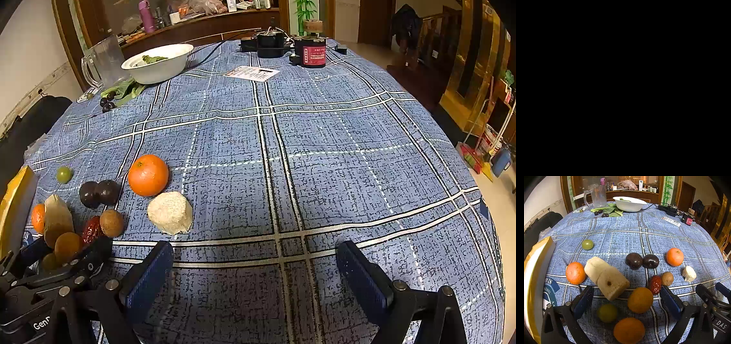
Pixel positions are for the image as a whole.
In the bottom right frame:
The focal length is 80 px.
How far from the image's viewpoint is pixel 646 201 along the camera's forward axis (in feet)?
2.517

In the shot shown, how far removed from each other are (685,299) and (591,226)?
29.8cm

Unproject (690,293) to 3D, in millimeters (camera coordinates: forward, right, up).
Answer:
(99, 111, -54)

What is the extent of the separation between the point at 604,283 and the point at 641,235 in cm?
14.9

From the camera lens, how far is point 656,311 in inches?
3.48

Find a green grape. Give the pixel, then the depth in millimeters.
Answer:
(587, 244), 146 millimeters

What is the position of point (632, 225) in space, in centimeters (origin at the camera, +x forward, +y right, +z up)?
(21.2, 1.5, 10.8)

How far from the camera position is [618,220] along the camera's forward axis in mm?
217

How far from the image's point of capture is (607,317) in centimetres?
7.3

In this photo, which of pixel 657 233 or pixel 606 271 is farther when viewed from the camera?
pixel 657 233

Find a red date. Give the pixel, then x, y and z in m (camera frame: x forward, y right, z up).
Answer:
(654, 285), at (0.098, 0.037, -0.029)

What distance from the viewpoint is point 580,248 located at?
0.161 meters

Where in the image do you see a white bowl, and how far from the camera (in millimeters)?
[630, 205], 250 millimeters

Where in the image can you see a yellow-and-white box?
[535,279]

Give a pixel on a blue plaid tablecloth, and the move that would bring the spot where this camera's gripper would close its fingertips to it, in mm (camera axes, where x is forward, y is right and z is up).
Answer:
(622, 236), offset (50, -11, 97)

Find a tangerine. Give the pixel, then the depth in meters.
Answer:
(575,273), 0.094 meters

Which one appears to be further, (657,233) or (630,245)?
(657,233)

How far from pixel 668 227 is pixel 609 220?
196 millimetres

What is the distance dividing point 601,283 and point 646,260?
0.075 m

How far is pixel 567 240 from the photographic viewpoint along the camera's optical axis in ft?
0.603

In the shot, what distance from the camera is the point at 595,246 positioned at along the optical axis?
164 mm

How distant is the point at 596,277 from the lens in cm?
9.1
